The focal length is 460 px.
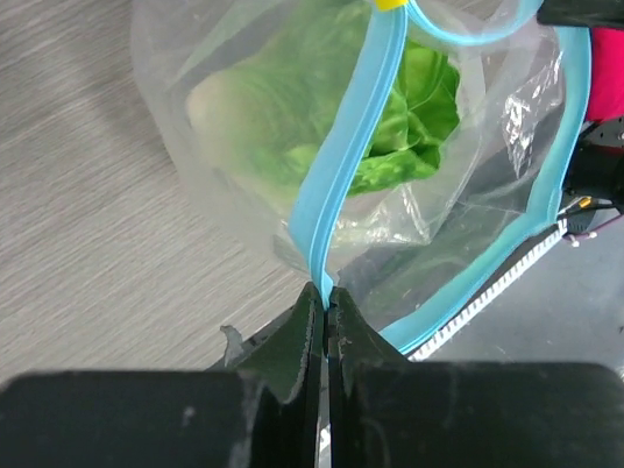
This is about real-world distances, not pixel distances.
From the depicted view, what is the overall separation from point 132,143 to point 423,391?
322 millimetres

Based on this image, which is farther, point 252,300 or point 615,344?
point 615,344

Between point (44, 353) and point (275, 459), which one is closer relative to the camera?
point (275, 459)

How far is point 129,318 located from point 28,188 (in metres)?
0.114

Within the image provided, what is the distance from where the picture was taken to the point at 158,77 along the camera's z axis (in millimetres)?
313

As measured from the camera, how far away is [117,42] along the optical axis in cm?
29.8

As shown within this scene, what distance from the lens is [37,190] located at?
0.983ft

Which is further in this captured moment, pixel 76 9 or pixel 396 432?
pixel 76 9

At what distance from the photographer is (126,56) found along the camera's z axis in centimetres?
30.2

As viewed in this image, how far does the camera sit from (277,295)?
40.4 cm

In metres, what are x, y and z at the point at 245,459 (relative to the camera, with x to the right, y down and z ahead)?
(-0.005, 0.016, 0.032)

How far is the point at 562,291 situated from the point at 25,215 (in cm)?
62.9

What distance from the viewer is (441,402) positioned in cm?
3.2

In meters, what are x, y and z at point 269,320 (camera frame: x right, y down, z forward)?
(-0.037, 0.077, 0.407)

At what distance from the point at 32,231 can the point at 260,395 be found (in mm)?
322

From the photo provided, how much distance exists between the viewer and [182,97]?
316mm

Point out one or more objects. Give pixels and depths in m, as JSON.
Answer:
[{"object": "light-blue zipper", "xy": [348, 151], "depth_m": 0.135}]

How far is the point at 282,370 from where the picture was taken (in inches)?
3.07
